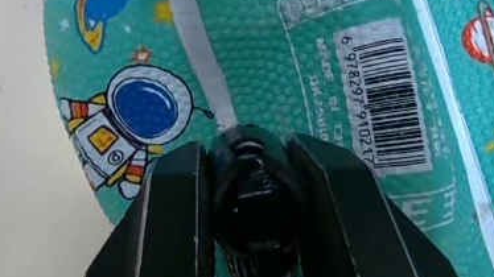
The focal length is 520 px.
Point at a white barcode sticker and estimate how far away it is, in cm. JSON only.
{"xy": [378, 75], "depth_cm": 10.7}
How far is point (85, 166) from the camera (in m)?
0.117
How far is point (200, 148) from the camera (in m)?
0.093
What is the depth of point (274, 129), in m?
0.112
